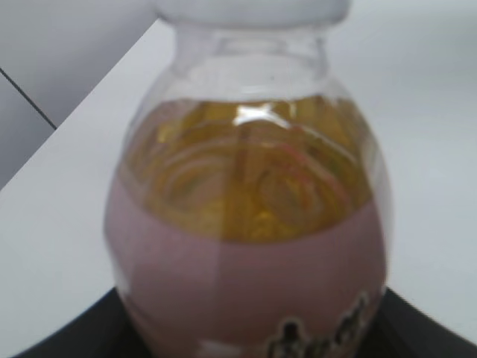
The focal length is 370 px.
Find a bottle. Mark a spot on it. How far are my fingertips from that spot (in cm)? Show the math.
Where the fingertips would meet: pixel (246, 275), depth ≈ 12.0 cm
Bottle: pixel (241, 165), depth ≈ 32.4 cm
Ahead = object depth - fingertip depth = 32.4 - 12.0 = 20.4 cm
Right of the fingertips ≈ 0.0 cm
Down from the fingertips ≈ -3.6 cm
Total distance = √(ahead² + right² + down²) = √(20.4² + 0.0² + (-3.6)²) = 20.7 cm
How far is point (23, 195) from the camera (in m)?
0.409
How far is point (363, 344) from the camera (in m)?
0.086
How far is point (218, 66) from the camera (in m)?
0.428
